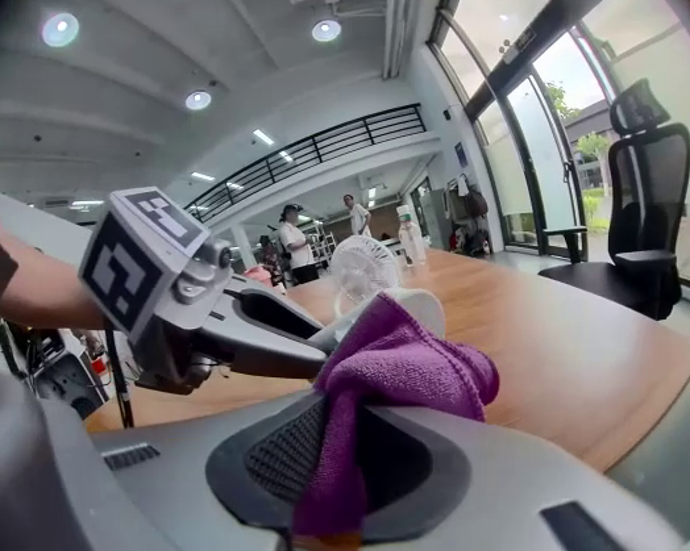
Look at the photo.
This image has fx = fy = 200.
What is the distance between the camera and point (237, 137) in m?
4.07
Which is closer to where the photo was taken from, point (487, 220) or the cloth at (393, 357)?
cloth at (393, 357)
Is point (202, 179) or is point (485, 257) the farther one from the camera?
point (202, 179)
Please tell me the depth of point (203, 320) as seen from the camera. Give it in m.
0.10
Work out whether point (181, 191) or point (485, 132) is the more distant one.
point (181, 191)
